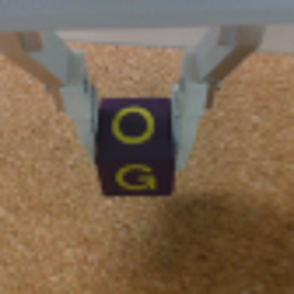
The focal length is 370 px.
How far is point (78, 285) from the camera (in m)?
0.209
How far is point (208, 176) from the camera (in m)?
0.244
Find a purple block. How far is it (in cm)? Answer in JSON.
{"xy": [145, 145], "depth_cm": 18.7}
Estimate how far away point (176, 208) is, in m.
0.231
